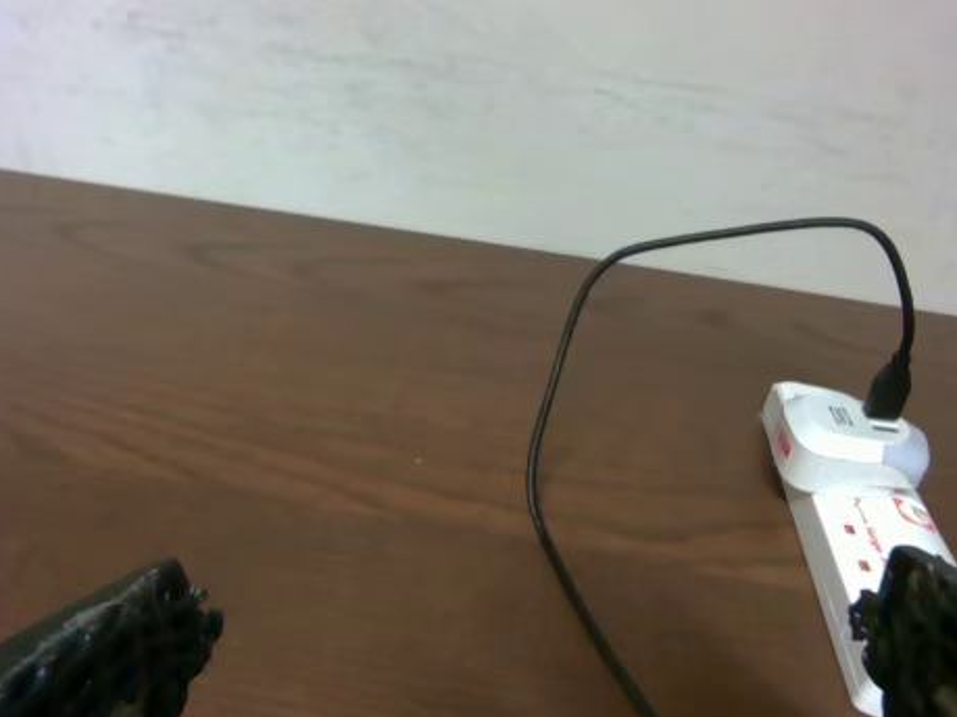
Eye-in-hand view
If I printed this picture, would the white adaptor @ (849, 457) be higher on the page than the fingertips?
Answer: Yes.
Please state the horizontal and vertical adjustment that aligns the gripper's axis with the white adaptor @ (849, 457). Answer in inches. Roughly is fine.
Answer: Move 6 inches to the right and 4 inches down.
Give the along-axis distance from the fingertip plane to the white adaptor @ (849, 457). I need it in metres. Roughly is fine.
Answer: That'd be 0.22 metres.
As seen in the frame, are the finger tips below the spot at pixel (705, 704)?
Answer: No.
